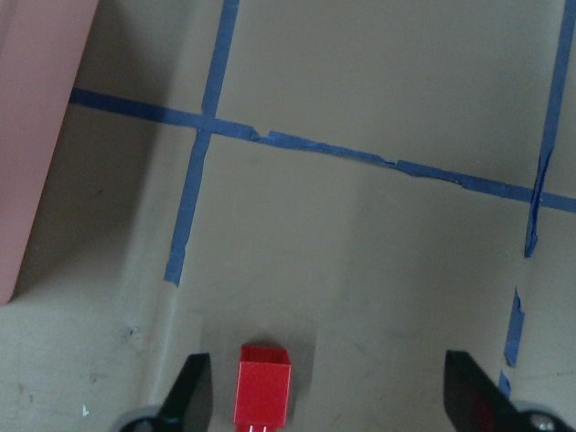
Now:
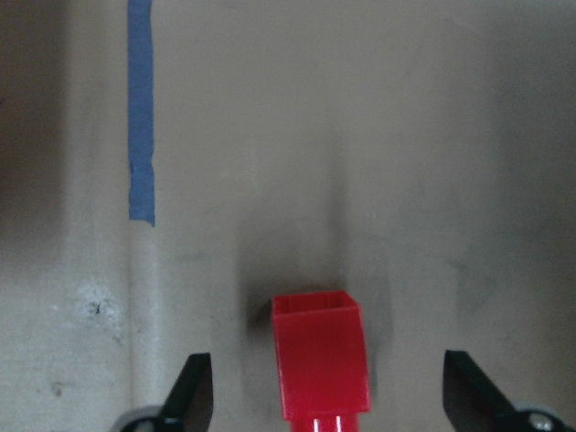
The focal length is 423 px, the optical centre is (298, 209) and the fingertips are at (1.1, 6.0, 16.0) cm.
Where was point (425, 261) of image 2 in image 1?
[339, 341]
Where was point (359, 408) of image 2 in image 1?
[279, 425]
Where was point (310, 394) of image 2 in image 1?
[251, 410]
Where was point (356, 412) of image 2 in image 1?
[276, 427]
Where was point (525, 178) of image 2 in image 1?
[411, 301]
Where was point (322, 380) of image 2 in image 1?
[260, 404]
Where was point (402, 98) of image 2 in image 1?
[346, 237]
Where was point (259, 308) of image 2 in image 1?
[231, 351]
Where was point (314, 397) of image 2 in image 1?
[253, 413]
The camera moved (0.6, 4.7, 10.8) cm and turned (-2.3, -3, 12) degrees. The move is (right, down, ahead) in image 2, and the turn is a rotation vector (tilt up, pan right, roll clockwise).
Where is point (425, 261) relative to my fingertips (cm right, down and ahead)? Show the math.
In image 1: (339, 341)
Lens distortion: small
With the camera's turn undone = (339, 341) rotated by (2.3, 3, -12) degrees = (386, 310)
Disparity in y = 310 - 261 = 49 px
Pixels from centre = 310 - 209 = 101 px
Depth = (focal length · move down - pixels from centre · move ahead) / disparity = (423 · 4.7 - 101 · 10.8) / 49 = (1988.1 - 1090.8) / 49 = 897.3 / 49 = 18.3 cm
Right of the camera = (x - centre x) · depth / focal length = (425 - 298) · 18.3 / 423 = 5.5 cm
Down from the camera = (y - centre y) · depth / focal length = (261 - 209) · 18.3 / 423 = 2.2 cm
From the fingertips = (right, down, depth) - fingertips = (5.5, 2.2, 18.3) - (1.1, 6.0, 16.0) = (4.4, -3.8, 2.3) cm
Is that point where the fingertips would close? no
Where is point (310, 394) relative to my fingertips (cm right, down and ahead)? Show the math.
In image 1: (251, 410)
Lens distortion: small
With the camera's turn undone = (251, 410) rotated by (2.3, 3, -12) degrees = (314, 392)
Disparity in x = 314 - 310 = 4 px, too small to triangulate
Estimated depth ≈ 14.6 cm
Right of the camera = (x - centre x) · depth / focal length = (310 - 298) · 14.6 / 423 = 0.4 cm
Down from the camera = (y - centre y) · depth / focal length = (394 - 209) · 14.6 / 423 = 6.4 cm
From the fingertips = (right, down, depth) - fingertips = (0.4, 6.4, 14.6) - (1.1, 6.0, 16.0) = (-0.7, 0.4, -1.4) cm
Is that point where the fingertips would close? yes
